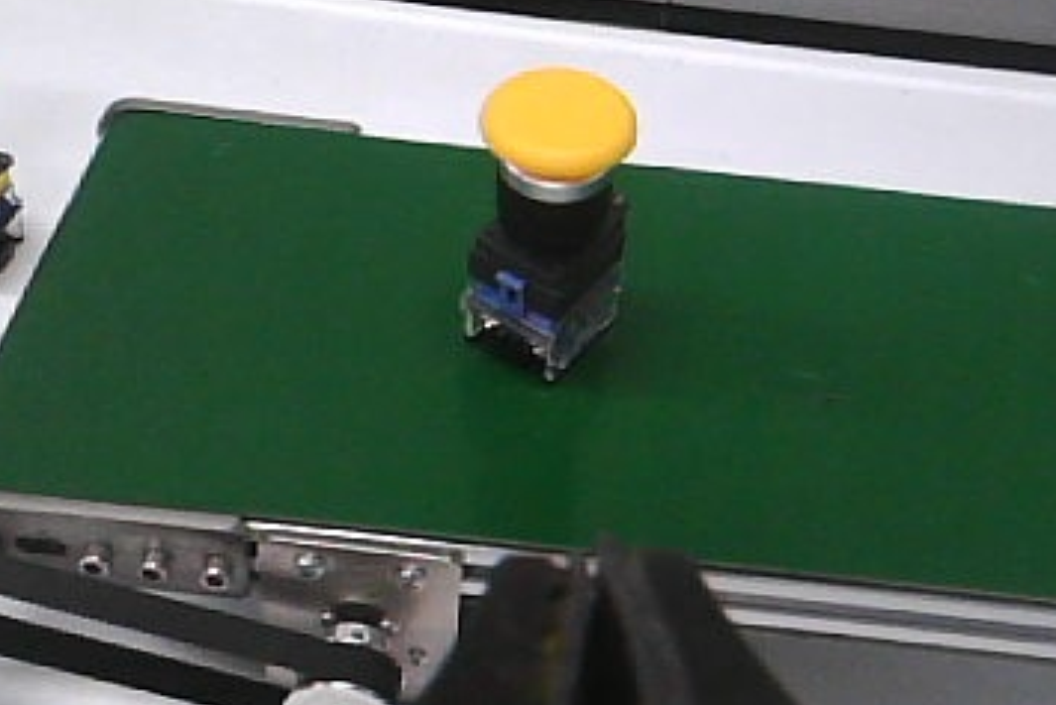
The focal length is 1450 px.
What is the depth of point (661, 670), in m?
0.096
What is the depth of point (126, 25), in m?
0.588
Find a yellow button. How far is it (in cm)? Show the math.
Location: (560, 126)
Edge pixels: (483, 126), (635, 126)
Apparent size = 635 - 483 = 152 px
Real size ≈ 3.5 cm
Distance from the camera = focal length · real size / apparent size = 1450 · 3.5 / 152 = 33.4 cm
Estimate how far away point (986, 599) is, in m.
0.348
